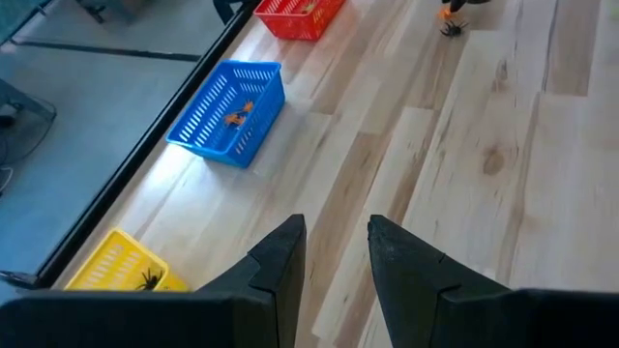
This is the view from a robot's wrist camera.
Would nudging the camera rightward bring the spider seen at (452, 32) closer to the middle of the view?
Answer: yes
Does the spider seen at (452, 32) fall inside the right half of the frame?
Answer: yes
